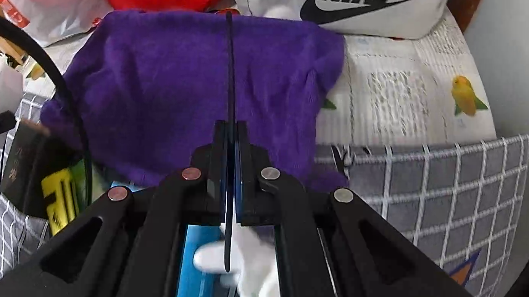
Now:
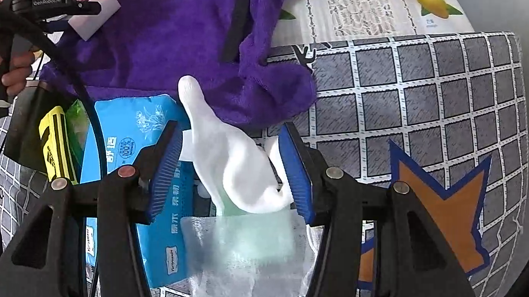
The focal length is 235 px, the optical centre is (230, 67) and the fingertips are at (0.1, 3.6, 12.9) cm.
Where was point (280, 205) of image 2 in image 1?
out of view
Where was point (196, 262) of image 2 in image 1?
out of view
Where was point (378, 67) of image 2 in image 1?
[408, 177]
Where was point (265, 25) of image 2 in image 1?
[307, 118]
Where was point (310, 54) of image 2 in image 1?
[349, 159]
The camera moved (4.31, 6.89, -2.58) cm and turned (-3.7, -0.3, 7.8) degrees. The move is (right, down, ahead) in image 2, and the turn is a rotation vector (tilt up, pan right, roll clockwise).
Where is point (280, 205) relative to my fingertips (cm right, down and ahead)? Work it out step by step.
In image 1: out of view, so can't triangulate
Depth by eye ≈ 13.1 cm
Right of the camera ≈ 3.2 cm
Down from the camera ≈ 9.0 cm
From the fingertips = (right, down, depth) - fingertips = (3.2, 9.0, 13.1) - (0.1, 3.6, 12.9) = (3.1, 5.4, 0.2) cm
Between the fingers? no
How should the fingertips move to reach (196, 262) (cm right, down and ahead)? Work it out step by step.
In image 1: out of view, so can't triangulate
Depth by eye ≈ 13.6 cm
Right of the camera ≈ -2.7 cm
Down from the camera ≈ 15.5 cm
From the fingertips = (right, down, depth) - fingertips = (-2.7, 15.5, 13.6) - (0.1, 3.6, 12.9) = (-2.8, 11.9, 0.7) cm
Between the fingers? no
